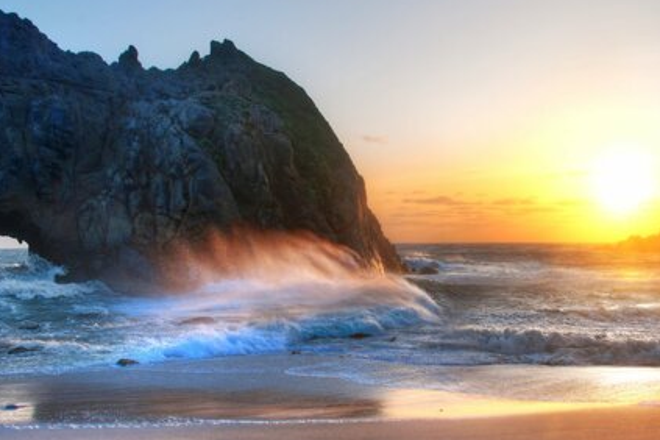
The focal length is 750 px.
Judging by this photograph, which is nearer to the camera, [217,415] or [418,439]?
[418,439]

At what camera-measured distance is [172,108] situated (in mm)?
31626

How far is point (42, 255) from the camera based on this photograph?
29494mm

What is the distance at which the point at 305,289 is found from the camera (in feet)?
86.6

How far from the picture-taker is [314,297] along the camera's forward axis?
2431 cm

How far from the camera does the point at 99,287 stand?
27412 millimetres

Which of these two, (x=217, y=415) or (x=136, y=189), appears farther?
(x=136, y=189)

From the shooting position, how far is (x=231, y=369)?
12.8 metres

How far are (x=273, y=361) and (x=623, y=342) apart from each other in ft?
24.1

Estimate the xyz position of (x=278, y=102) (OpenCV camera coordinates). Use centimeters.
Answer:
(-260, -594, 3792)

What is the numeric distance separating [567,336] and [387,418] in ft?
33.5

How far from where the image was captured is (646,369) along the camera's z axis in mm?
13010

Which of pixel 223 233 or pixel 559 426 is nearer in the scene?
pixel 559 426

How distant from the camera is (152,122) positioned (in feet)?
100

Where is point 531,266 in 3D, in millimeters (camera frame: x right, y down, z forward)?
(18003, 4116, 67275)

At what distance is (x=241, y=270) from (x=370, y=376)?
1729 centimetres

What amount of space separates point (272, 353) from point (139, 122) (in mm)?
17891

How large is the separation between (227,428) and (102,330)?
1124cm

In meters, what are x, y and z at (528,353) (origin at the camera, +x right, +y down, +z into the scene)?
(4.00, 2.69, 15.19)

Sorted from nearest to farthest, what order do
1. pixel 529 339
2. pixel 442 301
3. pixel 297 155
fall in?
pixel 529 339
pixel 442 301
pixel 297 155

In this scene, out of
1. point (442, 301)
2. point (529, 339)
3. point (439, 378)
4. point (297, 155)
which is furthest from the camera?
point (297, 155)

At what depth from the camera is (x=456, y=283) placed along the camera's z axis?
40.9m

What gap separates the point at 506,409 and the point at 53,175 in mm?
24421
